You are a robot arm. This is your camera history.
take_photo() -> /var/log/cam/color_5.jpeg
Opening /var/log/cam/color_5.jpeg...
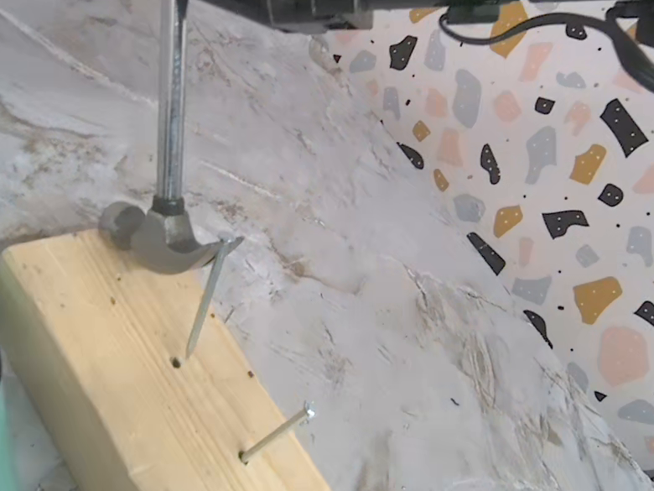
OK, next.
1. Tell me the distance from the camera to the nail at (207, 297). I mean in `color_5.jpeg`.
Close to 23.7 cm.
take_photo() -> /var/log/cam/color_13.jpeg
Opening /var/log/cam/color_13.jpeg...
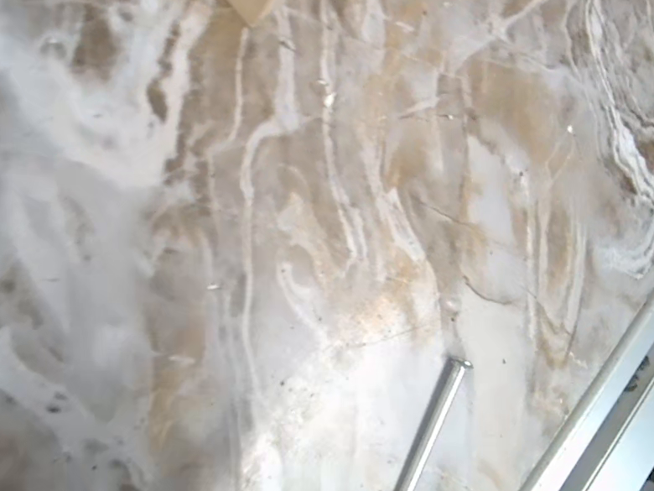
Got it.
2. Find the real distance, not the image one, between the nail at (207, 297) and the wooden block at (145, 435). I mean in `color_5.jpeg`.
Approximately 5.6 cm.
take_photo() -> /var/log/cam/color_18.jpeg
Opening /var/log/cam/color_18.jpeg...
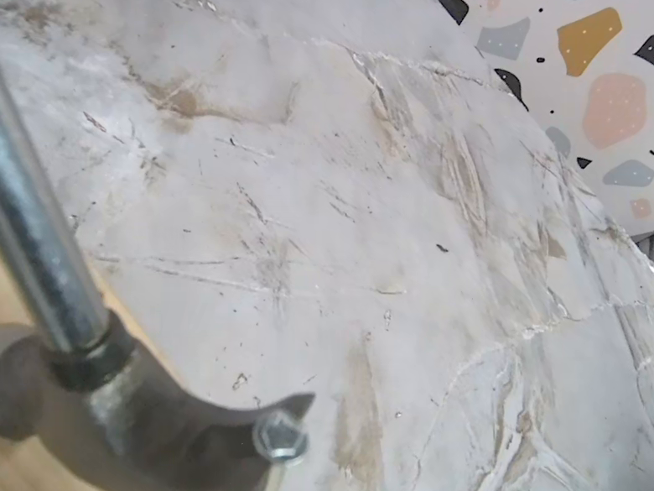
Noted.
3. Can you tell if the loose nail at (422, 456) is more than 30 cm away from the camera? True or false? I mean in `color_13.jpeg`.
false
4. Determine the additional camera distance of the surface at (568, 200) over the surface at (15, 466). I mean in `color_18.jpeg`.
Something like 30.5 cm.
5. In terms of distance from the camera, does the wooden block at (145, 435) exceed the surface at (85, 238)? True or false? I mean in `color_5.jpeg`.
false
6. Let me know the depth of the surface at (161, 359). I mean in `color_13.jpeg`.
The depth is 14.2 cm.
